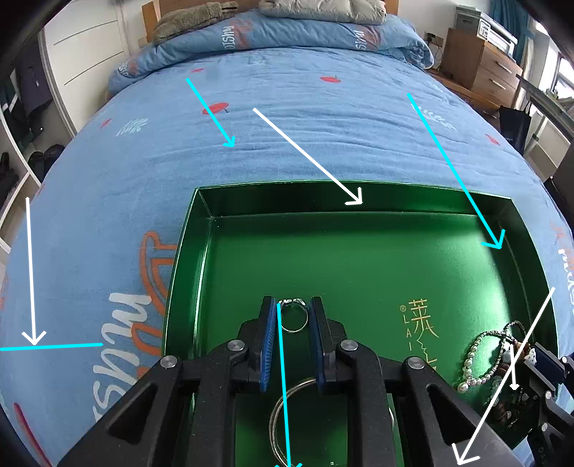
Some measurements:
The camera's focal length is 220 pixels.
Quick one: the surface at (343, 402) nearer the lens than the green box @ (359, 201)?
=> Yes.
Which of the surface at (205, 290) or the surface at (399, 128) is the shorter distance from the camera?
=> The surface at (205, 290).
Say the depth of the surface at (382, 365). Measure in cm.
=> 7.1 centimetres.
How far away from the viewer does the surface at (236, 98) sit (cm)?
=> 30.1 centimetres.
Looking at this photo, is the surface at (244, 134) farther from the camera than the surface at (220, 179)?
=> Yes.
